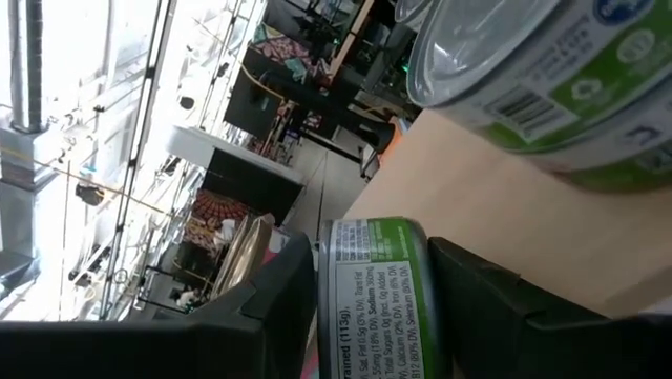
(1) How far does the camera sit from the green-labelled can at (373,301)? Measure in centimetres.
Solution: That's 8.3 cm.
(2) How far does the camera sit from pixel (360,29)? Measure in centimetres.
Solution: That's 272.7 cm.
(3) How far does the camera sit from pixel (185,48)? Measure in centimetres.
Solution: That's 407.1 cm.
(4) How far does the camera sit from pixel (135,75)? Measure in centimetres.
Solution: That's 382.5 cm.
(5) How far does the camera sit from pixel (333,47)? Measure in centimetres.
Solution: That's 301.1 cm.
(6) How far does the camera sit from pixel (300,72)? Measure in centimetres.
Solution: That's 305.7 cm.
